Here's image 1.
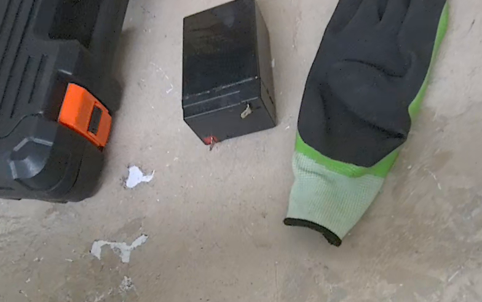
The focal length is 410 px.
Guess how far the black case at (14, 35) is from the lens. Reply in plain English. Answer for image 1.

I'd estimate 42.5 cm.

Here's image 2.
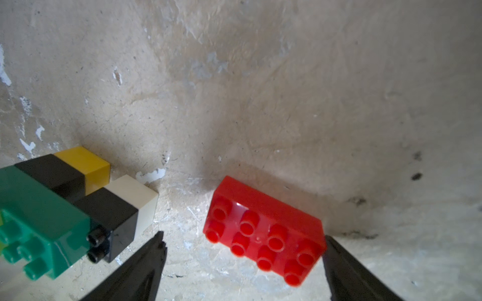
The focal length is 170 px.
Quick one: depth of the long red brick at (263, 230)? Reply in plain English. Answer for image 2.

It's roughly 9.2 cm from the lens.

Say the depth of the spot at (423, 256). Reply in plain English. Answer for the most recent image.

It's 9.1 cm away.

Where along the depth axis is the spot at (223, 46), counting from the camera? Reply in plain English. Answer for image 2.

8.8 cm or so.

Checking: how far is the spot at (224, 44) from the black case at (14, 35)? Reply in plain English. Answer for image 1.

I'd say 21.0 cm.

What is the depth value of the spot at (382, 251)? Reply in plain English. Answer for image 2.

The spot at (382, 251) sits about 9.7 cm away.

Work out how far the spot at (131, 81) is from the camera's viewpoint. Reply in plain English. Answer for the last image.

It's about 11.0 cm away.

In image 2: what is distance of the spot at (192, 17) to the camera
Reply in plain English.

The spot at (192, 17) sits about 8.8 cm away.

